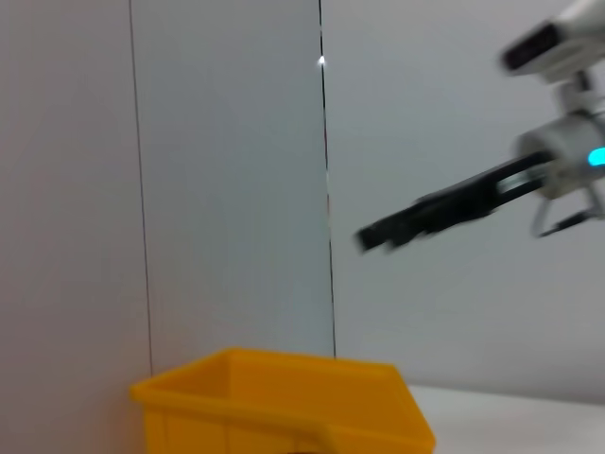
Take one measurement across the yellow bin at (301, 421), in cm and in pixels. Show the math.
True size ≈ 22.9 cm
Opposite edges: (139, 401), (413, 401)
Size in the image = 413 - 139 = 274 px
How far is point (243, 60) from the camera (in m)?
0.68
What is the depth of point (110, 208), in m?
0.49
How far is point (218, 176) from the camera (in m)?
0.63
